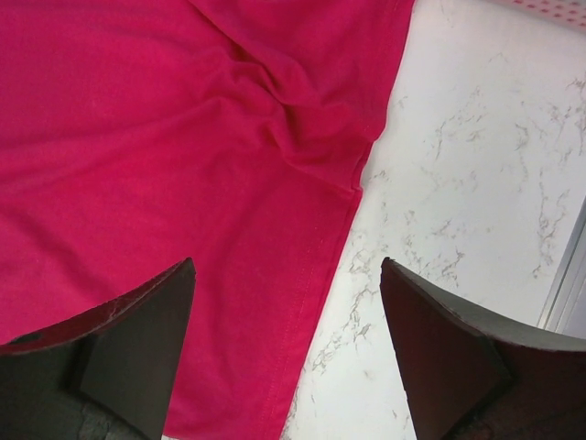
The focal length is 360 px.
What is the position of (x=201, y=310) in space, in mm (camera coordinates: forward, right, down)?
(278, -69, 69)

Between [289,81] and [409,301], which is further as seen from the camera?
[289,81]

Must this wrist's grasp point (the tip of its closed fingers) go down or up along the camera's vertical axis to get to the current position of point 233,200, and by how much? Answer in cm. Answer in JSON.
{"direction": "up", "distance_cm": 3.6}

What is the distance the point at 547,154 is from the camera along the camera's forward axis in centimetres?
28.4

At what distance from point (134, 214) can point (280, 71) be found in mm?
149

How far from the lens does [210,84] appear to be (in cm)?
25.3

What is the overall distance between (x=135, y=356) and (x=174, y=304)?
0.103ft

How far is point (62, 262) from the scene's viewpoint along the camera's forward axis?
265mm

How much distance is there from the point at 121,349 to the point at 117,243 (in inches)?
7.96

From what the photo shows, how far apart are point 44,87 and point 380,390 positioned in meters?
0.35

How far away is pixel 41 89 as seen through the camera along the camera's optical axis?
0.812 ft

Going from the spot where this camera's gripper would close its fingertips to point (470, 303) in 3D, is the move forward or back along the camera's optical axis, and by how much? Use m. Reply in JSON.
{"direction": "back", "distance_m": 0.051}

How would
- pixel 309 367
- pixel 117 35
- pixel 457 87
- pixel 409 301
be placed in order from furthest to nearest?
1. pixel 309 367
2. pixel 457 87
3. pixel 117 35
4. pixel 409 301

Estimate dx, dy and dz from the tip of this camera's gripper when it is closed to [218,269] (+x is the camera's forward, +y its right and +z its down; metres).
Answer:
(0.126, -0.054, 0.016)

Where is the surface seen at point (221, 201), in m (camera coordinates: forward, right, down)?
(0.269, -0.053, -0.015)

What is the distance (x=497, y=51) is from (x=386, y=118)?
0.325ft

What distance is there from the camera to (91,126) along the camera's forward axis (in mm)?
253

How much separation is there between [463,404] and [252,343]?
0.23 metres

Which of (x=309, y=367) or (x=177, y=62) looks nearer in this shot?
(x=177, y=62)

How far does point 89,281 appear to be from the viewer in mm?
268

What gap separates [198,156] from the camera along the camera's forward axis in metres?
0.26

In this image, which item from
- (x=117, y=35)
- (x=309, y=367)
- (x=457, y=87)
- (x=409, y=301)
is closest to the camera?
(x=409, y=301)

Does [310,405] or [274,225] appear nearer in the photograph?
[274,225]

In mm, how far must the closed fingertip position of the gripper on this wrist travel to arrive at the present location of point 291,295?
140

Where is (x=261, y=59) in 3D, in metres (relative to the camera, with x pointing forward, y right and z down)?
(0.250, -0.021, -0.113)

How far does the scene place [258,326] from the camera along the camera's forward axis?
0.935 ft

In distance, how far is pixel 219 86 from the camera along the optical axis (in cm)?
25.3
